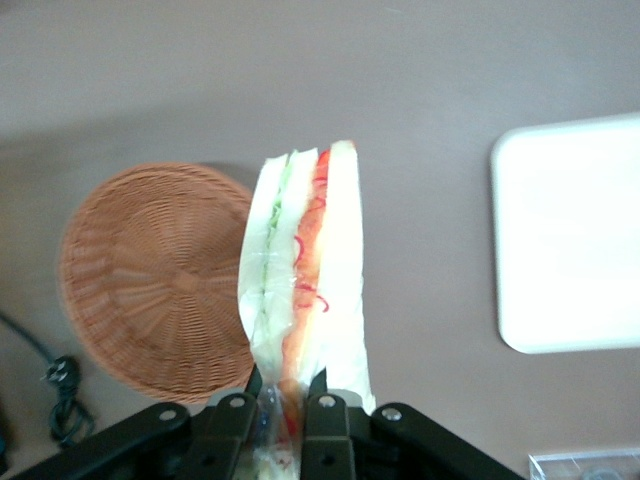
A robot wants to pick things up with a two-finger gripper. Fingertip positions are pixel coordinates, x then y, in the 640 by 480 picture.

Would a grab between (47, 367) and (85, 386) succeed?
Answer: Yes

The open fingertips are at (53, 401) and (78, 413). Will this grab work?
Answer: Yes

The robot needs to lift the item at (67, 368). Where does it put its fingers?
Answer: [[49, 386], [87, 394]]

